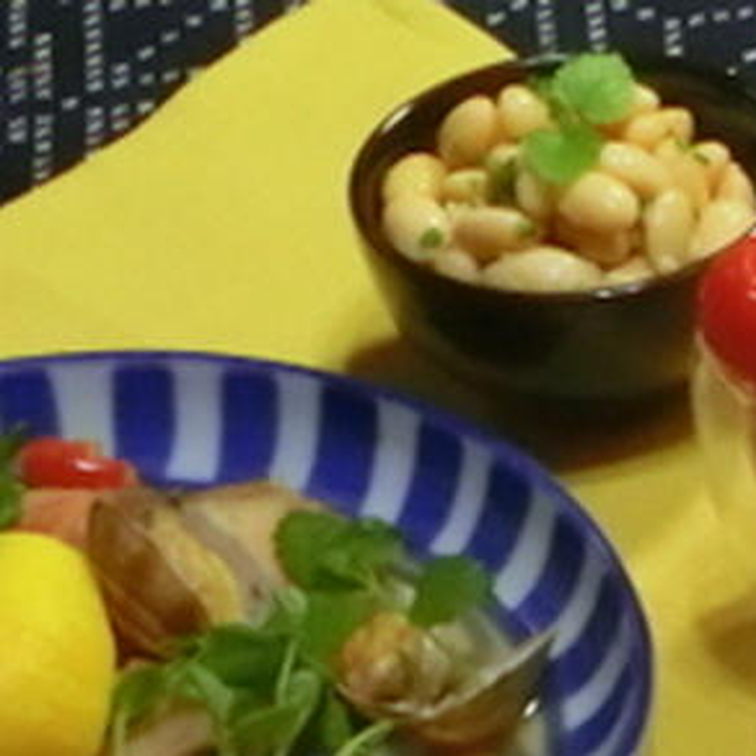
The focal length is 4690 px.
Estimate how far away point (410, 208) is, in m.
1.057
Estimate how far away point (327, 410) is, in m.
1.046
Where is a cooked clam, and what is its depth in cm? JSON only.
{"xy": [185, 560], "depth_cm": 96.1}
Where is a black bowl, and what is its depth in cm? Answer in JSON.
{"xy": [568, 324], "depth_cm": 103.4}
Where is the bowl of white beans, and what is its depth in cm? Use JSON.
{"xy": [568, 231], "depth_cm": 104.5}
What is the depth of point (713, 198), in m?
1.058
